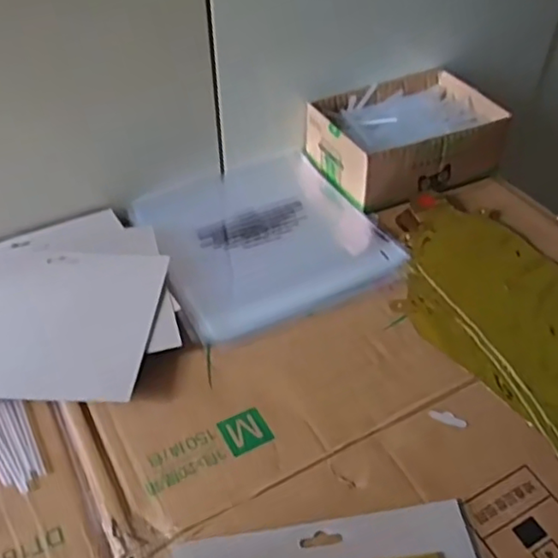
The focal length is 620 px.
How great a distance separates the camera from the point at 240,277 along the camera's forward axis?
58.0cm

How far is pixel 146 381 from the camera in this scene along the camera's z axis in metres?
0.50

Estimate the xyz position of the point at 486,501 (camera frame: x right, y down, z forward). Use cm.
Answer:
(14.4, 15.5, 42.2)

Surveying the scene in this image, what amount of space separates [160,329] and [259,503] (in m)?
0.17

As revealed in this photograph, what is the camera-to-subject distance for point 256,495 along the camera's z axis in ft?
1.39

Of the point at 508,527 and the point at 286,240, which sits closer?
the point at 508,527

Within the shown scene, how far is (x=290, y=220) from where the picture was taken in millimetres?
642

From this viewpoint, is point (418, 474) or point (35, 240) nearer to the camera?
point (418, 474)

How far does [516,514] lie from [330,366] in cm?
17.4

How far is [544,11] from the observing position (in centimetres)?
78.5

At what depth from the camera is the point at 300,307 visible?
559 millimetres

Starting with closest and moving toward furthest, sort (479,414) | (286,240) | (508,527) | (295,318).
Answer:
(508,527) → (479,414) → (295,318) → (286,240)

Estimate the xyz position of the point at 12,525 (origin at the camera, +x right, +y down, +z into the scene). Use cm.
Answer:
(-17.8, 16.4, 41.1)

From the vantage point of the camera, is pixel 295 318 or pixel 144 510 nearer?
pixel 144 510

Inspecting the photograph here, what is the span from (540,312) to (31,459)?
0.44 meters

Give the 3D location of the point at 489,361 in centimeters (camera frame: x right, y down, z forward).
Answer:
(17.5, 6.8, 50.7)

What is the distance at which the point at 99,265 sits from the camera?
569 millimetres

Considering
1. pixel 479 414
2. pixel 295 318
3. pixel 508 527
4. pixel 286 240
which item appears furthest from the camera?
pixel 286 240

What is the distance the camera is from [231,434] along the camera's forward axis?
460 mm

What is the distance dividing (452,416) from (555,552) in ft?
0.38

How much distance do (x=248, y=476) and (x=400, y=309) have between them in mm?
211

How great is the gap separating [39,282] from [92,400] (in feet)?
0.45

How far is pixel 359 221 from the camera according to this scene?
0.64 m
